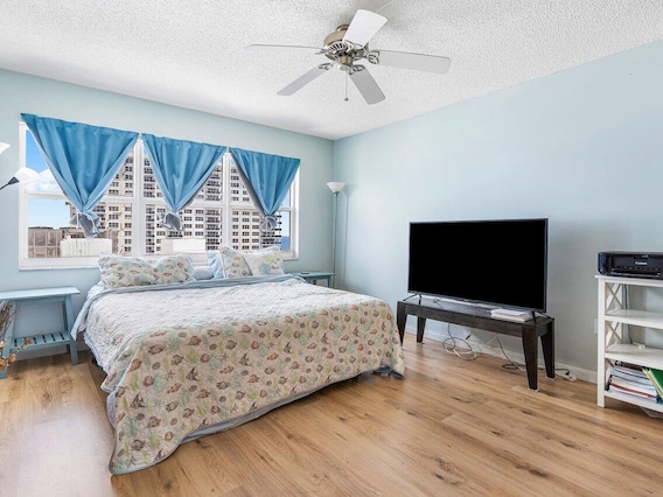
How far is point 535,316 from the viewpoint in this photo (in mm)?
2930

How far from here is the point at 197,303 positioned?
2741 millimetres

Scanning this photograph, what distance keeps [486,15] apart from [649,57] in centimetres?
135

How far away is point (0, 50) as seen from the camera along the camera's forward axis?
2774 mm

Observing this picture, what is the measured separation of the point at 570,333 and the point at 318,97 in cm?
306

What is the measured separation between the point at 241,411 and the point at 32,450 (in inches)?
41.5

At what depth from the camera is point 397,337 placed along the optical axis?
3.01m

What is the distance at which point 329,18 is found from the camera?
7.52ft

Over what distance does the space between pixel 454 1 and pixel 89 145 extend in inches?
129

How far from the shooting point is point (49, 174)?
3.42m

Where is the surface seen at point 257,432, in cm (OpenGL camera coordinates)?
(-43, -106, -214)

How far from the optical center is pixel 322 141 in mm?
5264

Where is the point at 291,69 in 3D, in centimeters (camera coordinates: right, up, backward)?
(-33, 147, -303)

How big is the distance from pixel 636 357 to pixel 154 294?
3481 mm

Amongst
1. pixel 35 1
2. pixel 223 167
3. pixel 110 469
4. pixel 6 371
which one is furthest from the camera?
pixel 223 167

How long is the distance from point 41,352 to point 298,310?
8.33ft

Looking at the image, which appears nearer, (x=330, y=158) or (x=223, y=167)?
(x=223, y=167)

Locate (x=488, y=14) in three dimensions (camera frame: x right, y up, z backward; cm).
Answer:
(96, 143, -227)

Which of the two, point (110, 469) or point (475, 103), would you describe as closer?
point (110, 469)

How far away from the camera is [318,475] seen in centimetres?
175

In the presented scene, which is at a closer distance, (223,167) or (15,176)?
(15,176)

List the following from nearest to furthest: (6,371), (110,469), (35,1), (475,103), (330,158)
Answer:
(110,469) < (35,1) < (6,371) < (475,103) < (330,158)

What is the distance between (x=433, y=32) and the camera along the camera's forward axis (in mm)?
2460
